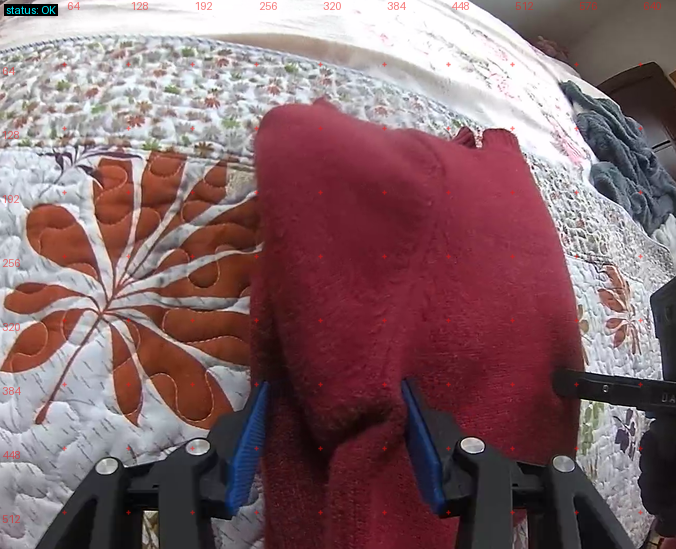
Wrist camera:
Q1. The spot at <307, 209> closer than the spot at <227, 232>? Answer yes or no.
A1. yes

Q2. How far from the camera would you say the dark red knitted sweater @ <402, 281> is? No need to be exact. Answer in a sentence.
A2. I'd say 13cm.

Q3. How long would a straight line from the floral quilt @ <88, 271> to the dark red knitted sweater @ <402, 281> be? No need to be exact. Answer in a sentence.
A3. I get 14cm.

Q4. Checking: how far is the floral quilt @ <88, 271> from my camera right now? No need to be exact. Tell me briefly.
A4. Looks like 12cm.

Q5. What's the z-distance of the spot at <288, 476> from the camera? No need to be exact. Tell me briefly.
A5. Around 11cm.

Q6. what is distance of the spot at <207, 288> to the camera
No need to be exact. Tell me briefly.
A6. Roughly 15cm from the viewpoint.

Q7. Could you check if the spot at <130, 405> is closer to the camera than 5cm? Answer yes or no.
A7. no

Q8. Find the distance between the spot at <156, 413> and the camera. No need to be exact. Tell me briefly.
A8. Depth: 11cm.

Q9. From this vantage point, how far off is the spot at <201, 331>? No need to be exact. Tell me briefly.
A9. 14cm.

